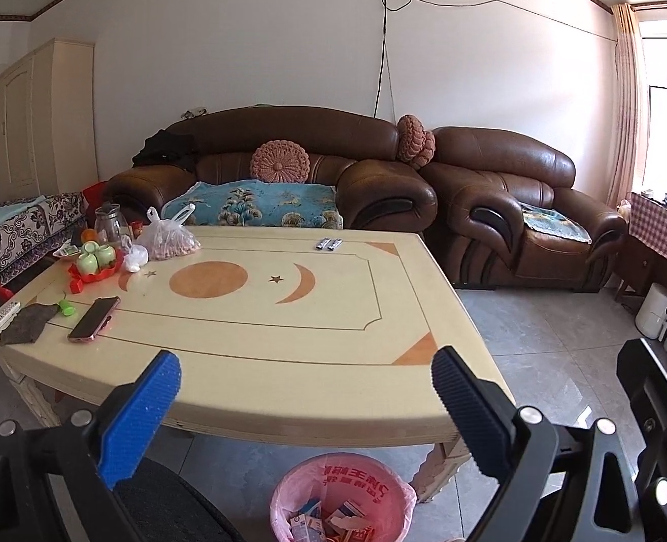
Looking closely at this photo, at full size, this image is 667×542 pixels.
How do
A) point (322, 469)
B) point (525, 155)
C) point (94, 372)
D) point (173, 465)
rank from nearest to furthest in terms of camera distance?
point (94, 372), point (322, 469), point (173, 465), point (525, 155)

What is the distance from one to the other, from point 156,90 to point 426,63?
2.122m

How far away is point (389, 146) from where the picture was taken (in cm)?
191.0

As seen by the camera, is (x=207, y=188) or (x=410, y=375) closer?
(x=410, y=375)

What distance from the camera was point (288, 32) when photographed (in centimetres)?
176.6

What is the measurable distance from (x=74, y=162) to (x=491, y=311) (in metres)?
3.303

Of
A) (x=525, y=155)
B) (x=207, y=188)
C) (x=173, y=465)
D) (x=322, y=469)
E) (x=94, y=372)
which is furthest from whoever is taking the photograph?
(x=525, y=155)

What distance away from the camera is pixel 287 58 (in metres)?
1.860

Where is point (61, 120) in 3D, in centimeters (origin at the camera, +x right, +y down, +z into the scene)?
(-221.3, -125.3, 160.2)

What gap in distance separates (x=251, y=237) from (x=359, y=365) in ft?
2.122

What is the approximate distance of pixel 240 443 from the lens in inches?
31.86

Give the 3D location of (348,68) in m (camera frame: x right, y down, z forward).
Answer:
(0.137, -1.439, 1.896)

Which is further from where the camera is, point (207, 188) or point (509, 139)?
point (509, 139)

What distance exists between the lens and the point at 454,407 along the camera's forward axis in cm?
9.7

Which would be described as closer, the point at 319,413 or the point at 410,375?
the point at 319,413

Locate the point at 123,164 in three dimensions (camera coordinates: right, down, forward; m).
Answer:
(-1.857, -0.953, 2.212)

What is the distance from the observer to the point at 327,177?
1.861 meters

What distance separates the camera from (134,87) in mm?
1894

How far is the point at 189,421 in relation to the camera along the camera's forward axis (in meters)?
0.427

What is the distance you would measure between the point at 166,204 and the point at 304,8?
5.674 ft

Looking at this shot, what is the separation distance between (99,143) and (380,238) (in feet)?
9.013

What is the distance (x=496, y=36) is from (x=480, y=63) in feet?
1.066

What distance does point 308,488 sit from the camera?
0.555 m
